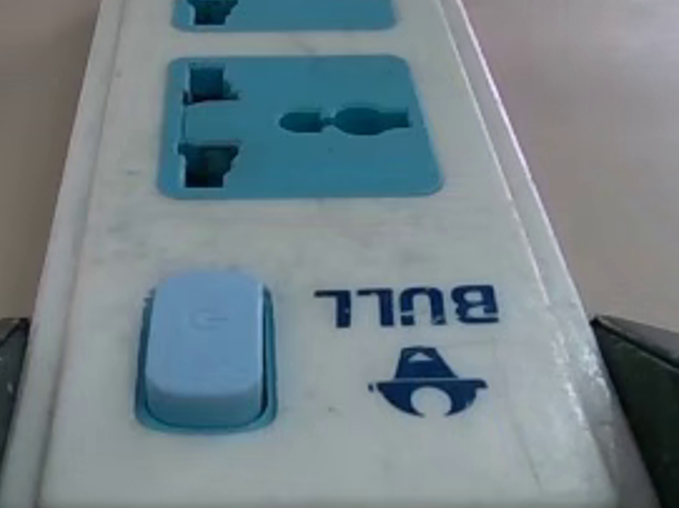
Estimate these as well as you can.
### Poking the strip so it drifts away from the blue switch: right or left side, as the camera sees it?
left

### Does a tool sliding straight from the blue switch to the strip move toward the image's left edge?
no

